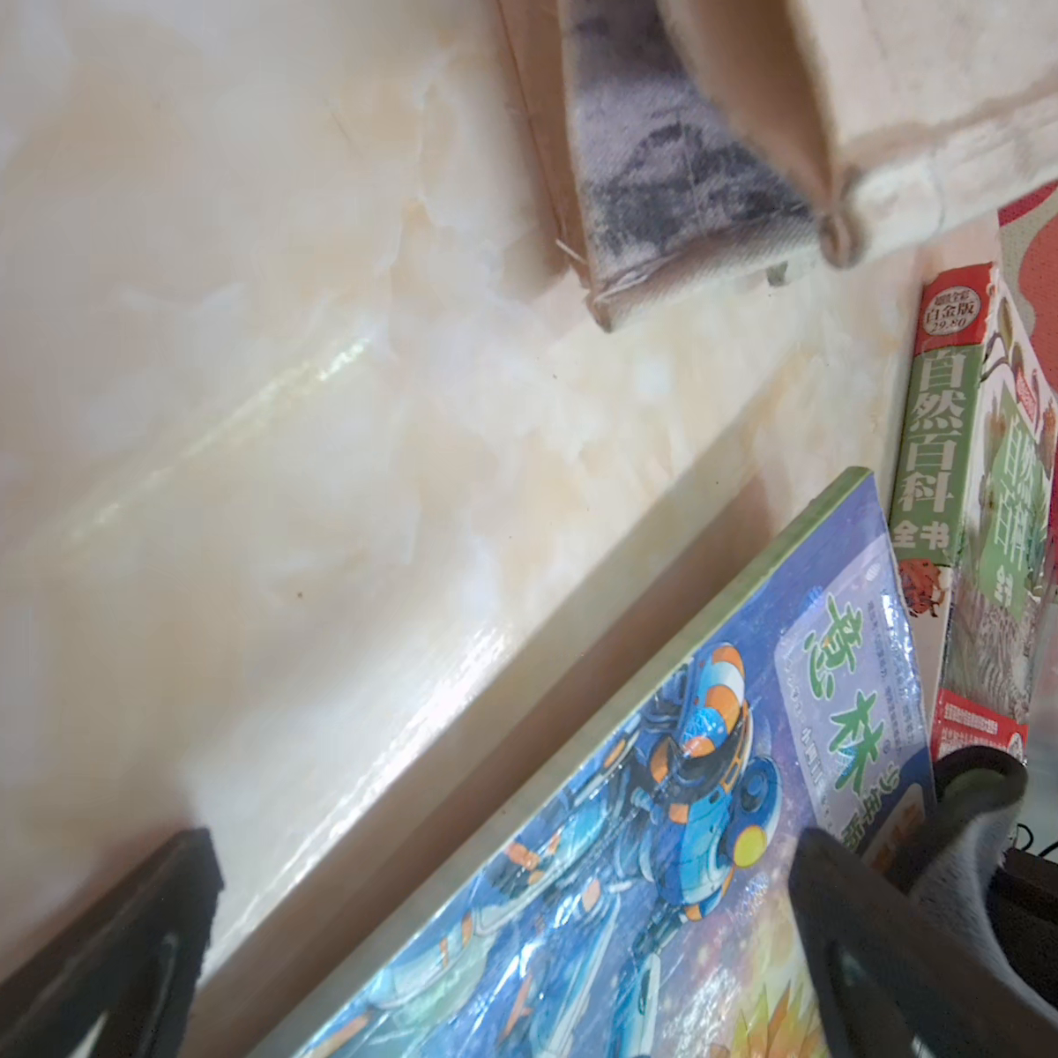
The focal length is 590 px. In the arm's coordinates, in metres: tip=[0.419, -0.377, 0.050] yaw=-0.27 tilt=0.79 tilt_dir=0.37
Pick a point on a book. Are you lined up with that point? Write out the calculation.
Book: pixel (598, 931)
Going straight down, the gripper lands at: (398, 775)
Offset right in the picture: about 0.041 m
Offset up in the picture: about -0.039 m
Picture right, in the arm's axes = (cos(yaw), sin(yaw)) = (cos(-0.27), sin(-0.27)) = (0.964, -0.267)
Picture up, in the arm's axes = (-sin(yaw), cos(yaw)) = (0.267, 0.964)
Move = offset right * picture right + offset up * picture up = 0.041 * (0.964, -0.267) + (-0.039) * (0.267, 0.964) = (0.029, -0.049) m
New position = tip + move = (0.419, -0.377) + (0.029, -0.049) = (0.448, -0.426) m
Length of the move = sqrt(0.029^2 + (-0.049)^2) = 0.057 m
Lined up (within 0.02 m)? 0.057 >= 0.02, so no
